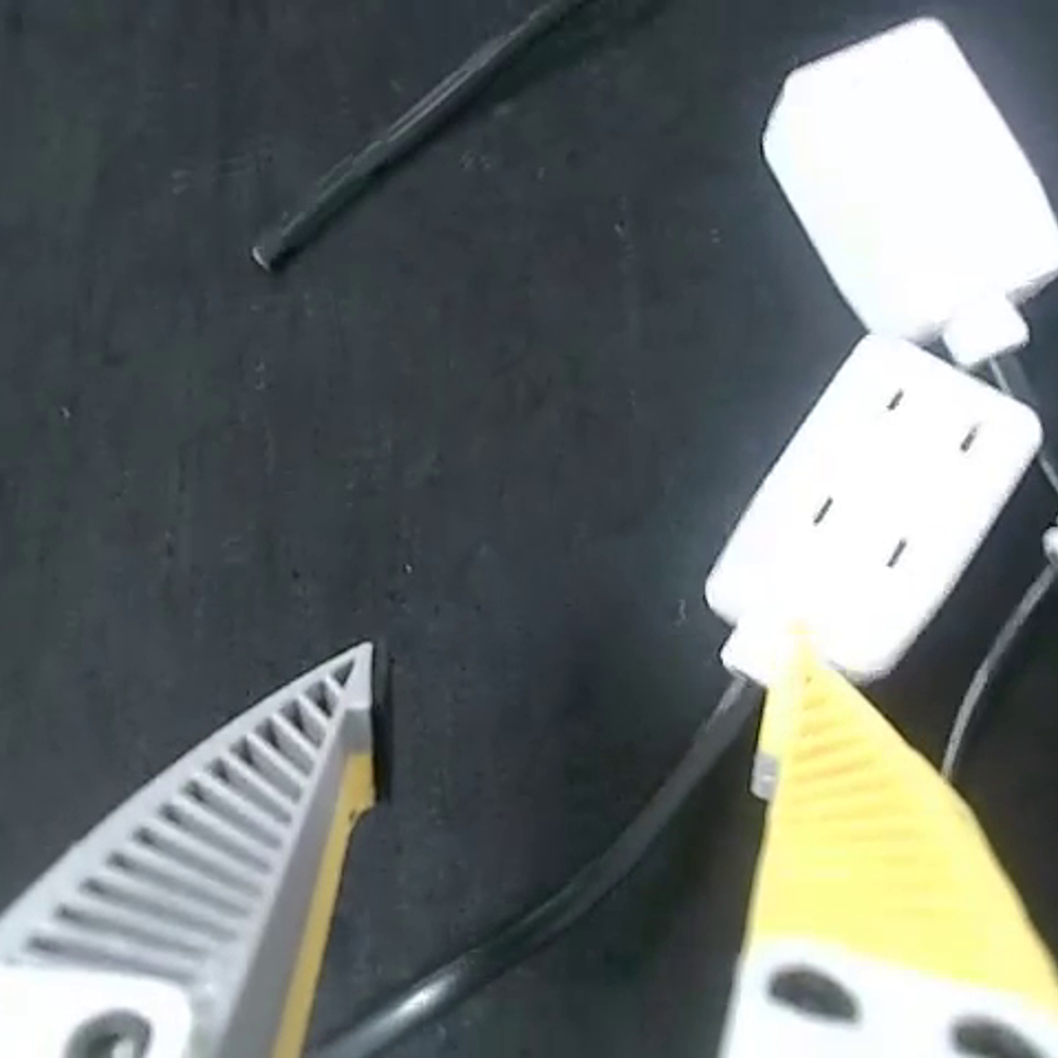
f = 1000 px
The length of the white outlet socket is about 2.3 inches.
